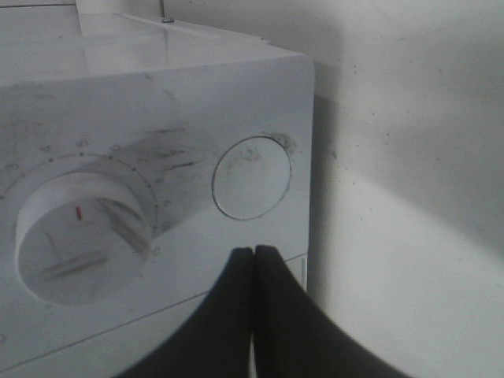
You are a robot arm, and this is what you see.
How much is the width of the round button?
Answer: Roughly 36 mm.
Find the depth of the round button.
Answer: About 155 mm.
